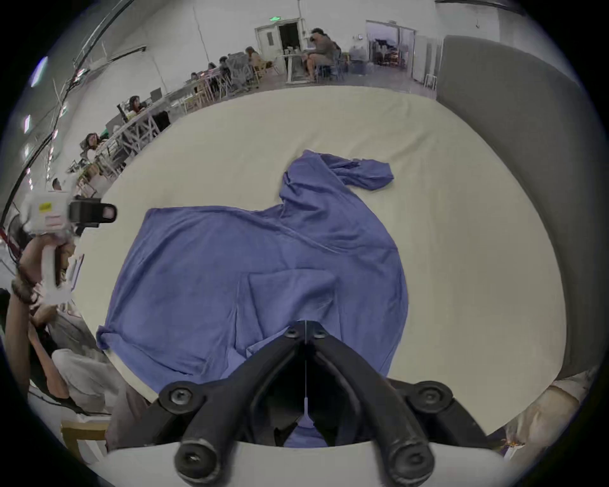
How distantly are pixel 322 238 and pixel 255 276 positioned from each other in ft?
0.35

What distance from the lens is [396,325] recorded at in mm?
183

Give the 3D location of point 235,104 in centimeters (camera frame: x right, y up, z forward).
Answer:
(-40.6, 82.2, 80.8)

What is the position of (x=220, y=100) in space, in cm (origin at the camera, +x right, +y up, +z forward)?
(-210.6, 358.8, 323.8)

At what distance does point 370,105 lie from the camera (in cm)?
55.8

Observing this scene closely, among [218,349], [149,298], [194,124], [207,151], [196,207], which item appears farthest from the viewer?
[194,124]

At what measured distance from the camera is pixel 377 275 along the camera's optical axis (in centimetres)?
21.8

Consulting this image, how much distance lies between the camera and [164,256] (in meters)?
0.28

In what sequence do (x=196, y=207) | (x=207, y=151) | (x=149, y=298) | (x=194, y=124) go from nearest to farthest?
(x=149, y=298) → (x=196, y=207) → (x=207, y=151) → (x=194, y=124)

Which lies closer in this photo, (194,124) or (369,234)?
(369,234)

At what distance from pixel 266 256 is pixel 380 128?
1.595ft

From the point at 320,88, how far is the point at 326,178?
0.93 meters

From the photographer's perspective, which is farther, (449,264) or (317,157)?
(317,157)

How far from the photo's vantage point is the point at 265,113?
59.4 cm

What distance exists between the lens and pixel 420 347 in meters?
0.17

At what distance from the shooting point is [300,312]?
0.673 ft

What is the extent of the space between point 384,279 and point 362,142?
35.1cm

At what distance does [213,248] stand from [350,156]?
334 mm

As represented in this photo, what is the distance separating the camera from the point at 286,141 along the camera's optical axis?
16.84 inches

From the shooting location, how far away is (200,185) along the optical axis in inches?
14.97

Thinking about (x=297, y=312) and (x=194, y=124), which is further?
(x=194, y=124)

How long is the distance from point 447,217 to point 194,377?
46.8 centimetres

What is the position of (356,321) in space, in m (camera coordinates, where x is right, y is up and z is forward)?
(0.060, -0.090, 0.192)
